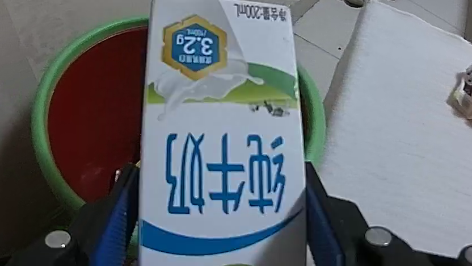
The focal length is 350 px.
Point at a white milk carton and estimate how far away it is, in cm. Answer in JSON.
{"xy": [223, 250], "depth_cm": 9.2}
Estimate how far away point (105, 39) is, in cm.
33.5
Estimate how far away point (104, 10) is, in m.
0.440
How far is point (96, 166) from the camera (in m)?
0.389
